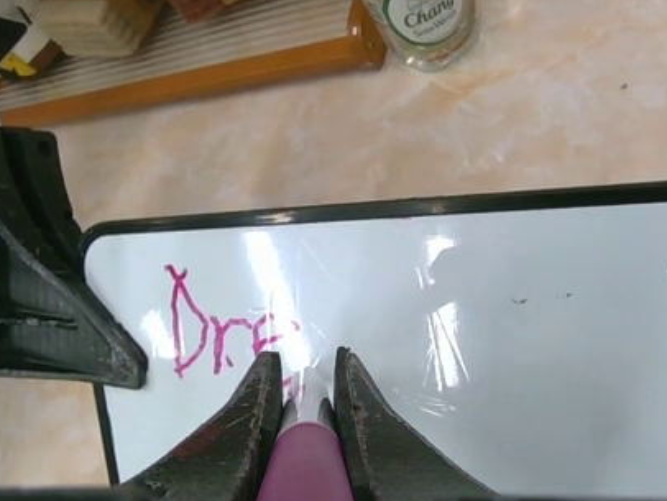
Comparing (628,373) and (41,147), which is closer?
(628,373)

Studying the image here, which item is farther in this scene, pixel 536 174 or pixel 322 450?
pixel 536 174

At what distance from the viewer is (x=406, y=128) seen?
1.384 ft

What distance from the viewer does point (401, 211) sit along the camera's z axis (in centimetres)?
20.6

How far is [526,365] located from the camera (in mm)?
196

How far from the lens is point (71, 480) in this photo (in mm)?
416

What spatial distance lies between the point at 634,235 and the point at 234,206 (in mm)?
326

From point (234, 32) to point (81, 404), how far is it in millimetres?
323

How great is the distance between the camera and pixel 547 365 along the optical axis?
0.632 ft

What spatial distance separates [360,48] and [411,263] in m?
0.27

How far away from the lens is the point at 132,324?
0.26m

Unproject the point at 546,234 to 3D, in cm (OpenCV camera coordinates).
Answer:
(6.2, -0.5, 18.8)

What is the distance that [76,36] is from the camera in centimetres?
59.1

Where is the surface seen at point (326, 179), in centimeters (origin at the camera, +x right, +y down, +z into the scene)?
(-0.5, -4.7, 43.4)

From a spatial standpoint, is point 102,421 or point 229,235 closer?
point 229,235

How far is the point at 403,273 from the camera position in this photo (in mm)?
209

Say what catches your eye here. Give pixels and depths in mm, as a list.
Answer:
- pink handwritten letters (219, 330): 244 mm

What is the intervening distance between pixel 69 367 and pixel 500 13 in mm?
342
